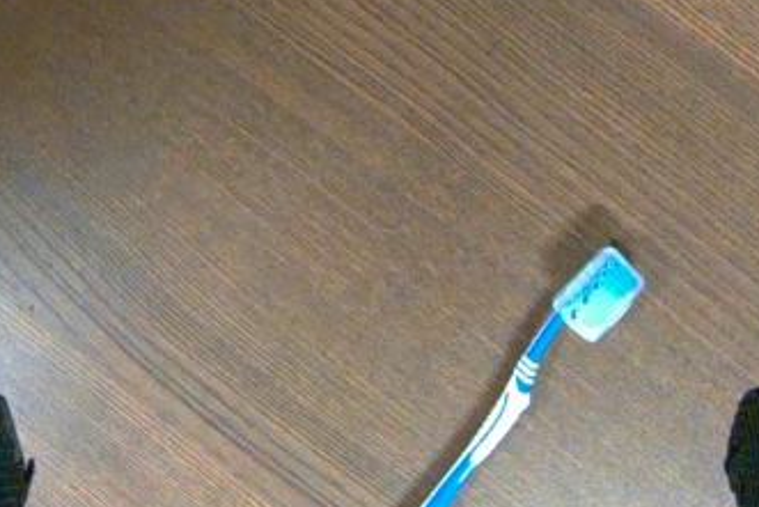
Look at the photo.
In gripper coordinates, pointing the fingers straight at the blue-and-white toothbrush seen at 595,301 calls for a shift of 0.089 m to the right and 0.116 m down.
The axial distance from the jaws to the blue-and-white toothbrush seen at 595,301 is 0.186 m.
